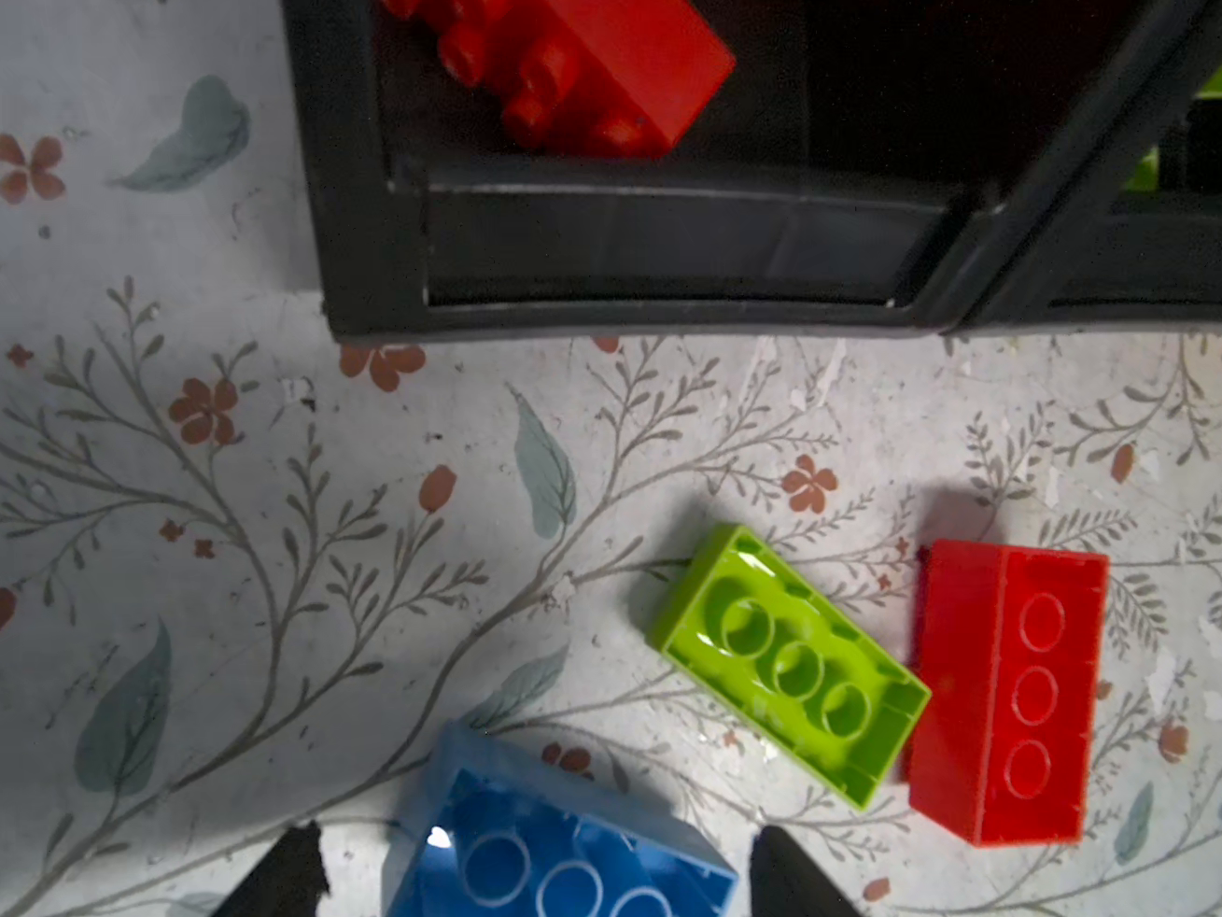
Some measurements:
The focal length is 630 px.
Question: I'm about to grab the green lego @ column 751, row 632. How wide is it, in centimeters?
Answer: Best guess: 3.1 cm.

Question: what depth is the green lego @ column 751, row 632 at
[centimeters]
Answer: About 14.1 cm.

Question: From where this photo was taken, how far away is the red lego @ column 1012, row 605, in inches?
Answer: Its depth is about 5.6 in.

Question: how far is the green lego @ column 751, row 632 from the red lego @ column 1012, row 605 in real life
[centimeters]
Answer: Straight line: 6.0 cm.

